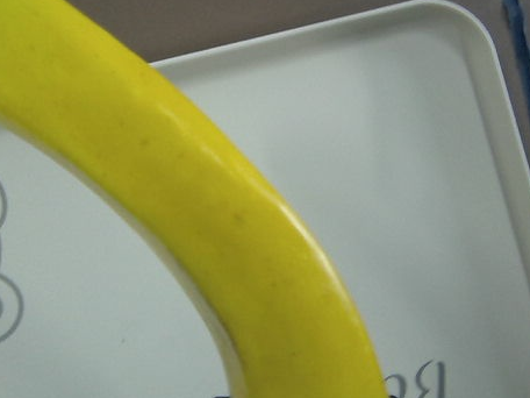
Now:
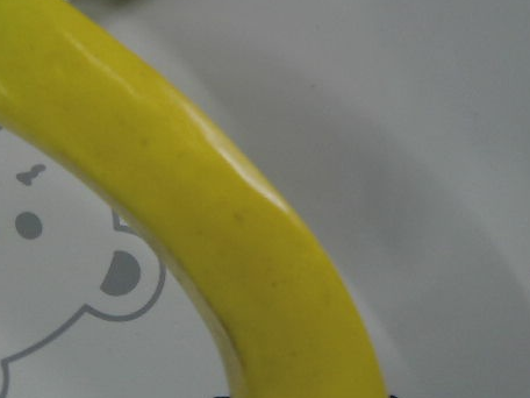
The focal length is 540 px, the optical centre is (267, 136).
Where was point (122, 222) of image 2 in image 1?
[1, 271]
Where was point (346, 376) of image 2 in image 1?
moved
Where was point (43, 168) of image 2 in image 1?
out of view
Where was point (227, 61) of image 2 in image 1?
hidden
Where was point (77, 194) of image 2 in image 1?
out of view
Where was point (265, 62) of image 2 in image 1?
hidden
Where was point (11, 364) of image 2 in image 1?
out of view
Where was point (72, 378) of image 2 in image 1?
out of view
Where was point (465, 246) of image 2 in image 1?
hidden
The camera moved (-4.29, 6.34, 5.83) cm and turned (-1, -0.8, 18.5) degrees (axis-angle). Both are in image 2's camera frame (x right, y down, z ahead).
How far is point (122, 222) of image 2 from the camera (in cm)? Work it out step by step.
In image 1: (1, 271)
Lens distortion: small
Corrected for the turn = (1, 271) rotated by (1, 0.8, -18.5) degrees = (66, 336)
Shift in y = 336 - 222 = 114 px
Pixels from centre = 336 - 136 = 200 px
Depth = (focal length × move down - pixels from centre × move ahead) / shift = (540 × 6.34 - 200 × 5.83) / 114 = (3423.6 - 1166) / 114 = 2257.6 / 114 = 19.8 cm
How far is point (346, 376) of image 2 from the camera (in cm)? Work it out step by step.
In image 1: it moved, so can't triangulate
Depth by eye ≈ 11.5 cm
